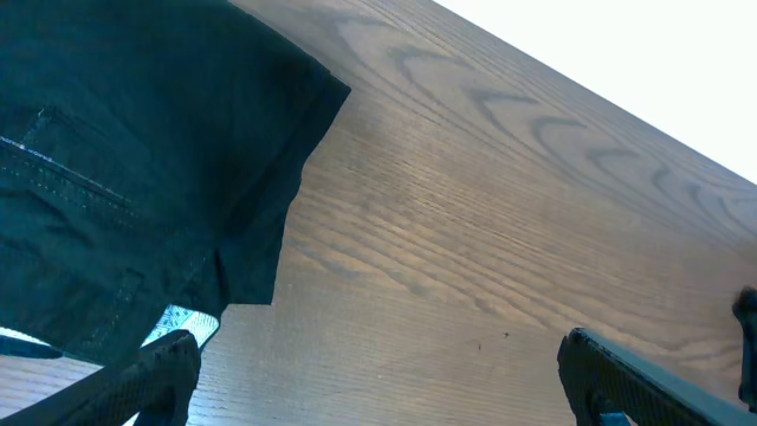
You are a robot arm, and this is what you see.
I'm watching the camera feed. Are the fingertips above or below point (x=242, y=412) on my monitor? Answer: above
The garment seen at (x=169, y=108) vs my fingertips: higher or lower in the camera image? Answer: higher
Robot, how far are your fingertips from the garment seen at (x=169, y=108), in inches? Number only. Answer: 9.5
